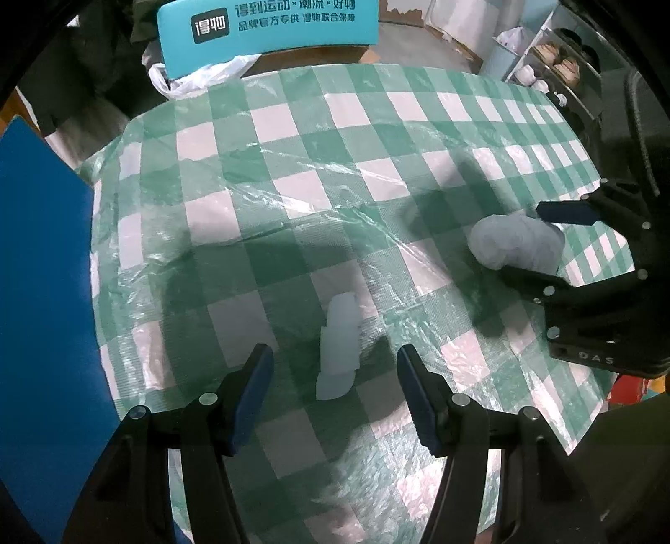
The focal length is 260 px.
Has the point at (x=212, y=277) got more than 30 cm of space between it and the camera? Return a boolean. False
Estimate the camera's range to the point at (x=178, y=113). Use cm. 14.1 cm, roughly.
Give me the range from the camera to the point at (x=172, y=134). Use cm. I'd estimate 13.9 cm.
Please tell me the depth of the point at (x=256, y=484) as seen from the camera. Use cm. Approximately 10.1 cm.
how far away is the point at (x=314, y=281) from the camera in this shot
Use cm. Looks like 14.3 cm.
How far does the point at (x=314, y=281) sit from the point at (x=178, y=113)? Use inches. Close to 6.8 in.
